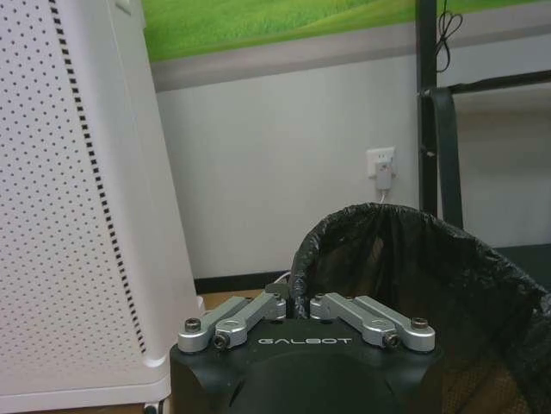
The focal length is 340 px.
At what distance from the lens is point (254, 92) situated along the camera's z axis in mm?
1021

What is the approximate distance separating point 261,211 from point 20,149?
2.268ft

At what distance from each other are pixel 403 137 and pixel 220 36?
2.038 ft

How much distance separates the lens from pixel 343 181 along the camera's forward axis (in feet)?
3.546

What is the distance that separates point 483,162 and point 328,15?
644mm

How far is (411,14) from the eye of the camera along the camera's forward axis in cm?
93.9

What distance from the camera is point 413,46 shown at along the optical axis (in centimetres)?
96.1

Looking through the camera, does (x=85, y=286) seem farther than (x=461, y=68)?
No

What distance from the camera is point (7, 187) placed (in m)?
0.564

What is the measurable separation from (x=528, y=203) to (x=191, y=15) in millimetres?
1182

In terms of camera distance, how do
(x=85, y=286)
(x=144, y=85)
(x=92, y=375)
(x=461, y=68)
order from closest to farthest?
1. (x=85, y=286)
2. (x=92, y=375)
3. (x=144, y=85)
4. (x=461, y=68)

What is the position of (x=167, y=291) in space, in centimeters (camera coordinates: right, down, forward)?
(-23.4, 16.7, 72.7)

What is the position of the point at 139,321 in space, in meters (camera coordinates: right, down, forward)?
(-0.257, 0.204, 0.636)

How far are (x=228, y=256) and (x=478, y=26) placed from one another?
40.22 inches

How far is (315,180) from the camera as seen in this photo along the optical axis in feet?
3.559

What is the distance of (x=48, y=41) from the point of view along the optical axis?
500mm

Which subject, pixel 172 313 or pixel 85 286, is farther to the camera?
pixel 172 313

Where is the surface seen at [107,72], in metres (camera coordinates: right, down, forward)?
(-0.288, -0.240, 0.572)

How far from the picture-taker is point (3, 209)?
1.885 ft

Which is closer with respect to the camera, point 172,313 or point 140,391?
point 140,391

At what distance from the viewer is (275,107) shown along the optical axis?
1029mm

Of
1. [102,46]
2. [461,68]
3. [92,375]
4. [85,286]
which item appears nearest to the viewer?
[102,46]

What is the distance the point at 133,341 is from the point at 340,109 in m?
0.818
